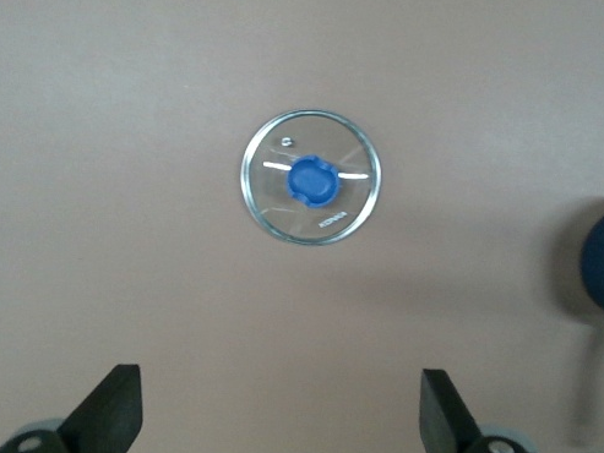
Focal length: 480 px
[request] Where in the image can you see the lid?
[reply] (311, 176)
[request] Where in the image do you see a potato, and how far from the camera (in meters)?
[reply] potato not visible
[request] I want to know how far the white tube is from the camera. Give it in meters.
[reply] not found
